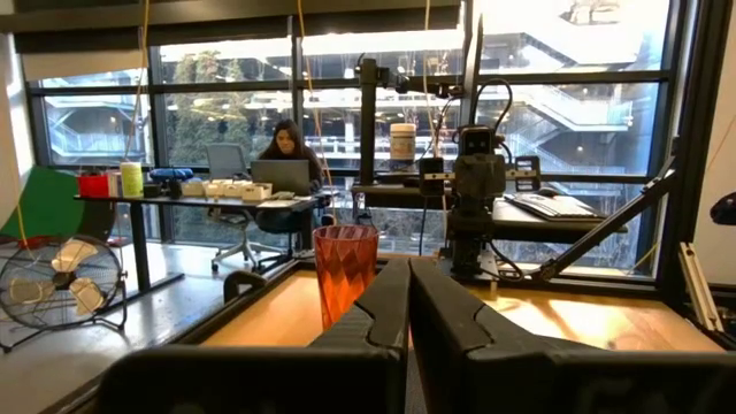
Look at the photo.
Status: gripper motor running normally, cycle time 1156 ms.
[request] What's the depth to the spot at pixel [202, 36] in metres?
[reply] Approximately 3.20 meters
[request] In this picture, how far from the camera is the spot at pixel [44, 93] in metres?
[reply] Approximately 3.62 meters
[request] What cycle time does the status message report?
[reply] The reported cycle time is 1156 ms.
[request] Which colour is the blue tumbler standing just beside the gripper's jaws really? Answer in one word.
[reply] Red
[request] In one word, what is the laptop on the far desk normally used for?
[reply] Computing
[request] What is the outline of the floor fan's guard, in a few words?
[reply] Round, like a circle
